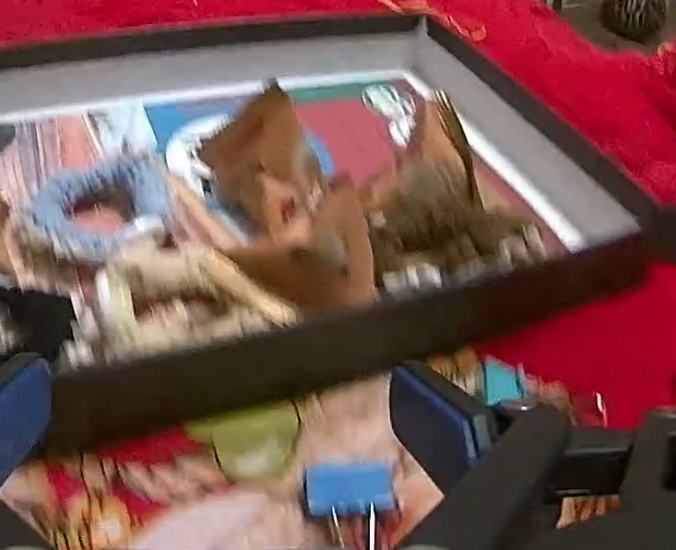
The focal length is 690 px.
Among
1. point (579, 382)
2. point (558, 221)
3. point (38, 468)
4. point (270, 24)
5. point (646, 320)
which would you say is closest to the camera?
point (38, 468)

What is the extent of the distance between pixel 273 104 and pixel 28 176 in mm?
121

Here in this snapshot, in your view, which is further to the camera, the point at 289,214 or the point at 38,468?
the point at 289,214

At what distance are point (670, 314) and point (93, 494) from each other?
24.1 centimetres

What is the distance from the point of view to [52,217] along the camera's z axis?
0.829 feet

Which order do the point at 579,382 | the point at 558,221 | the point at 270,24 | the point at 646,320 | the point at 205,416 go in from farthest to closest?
the point at 270,24, the point at 558,221, the point at 646,320, the point at 579,382, the point at 205,416

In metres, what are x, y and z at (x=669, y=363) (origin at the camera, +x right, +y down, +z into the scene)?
(0.138, 0.039, 0.260)

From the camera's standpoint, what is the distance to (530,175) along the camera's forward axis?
350 mm

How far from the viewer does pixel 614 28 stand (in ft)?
6.920

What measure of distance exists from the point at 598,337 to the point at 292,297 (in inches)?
5.04

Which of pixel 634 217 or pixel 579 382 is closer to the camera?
pixel 579 382

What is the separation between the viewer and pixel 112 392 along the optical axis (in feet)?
0.619

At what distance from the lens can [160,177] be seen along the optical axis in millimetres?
275

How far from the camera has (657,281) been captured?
11.52 inches

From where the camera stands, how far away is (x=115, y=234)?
250mm

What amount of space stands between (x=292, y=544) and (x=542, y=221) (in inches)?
7.83

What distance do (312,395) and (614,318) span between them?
134mm

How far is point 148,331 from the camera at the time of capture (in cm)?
22.2

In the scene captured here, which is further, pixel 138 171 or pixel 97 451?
pixel 138 171

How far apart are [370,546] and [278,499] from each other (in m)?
0.032

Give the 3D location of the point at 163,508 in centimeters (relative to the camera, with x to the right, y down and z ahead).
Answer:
(-5.0, 7.1, 19.4)

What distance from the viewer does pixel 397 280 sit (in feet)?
0.833

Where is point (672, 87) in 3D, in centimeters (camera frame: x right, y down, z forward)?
(24.3, -12.4, 43.6)
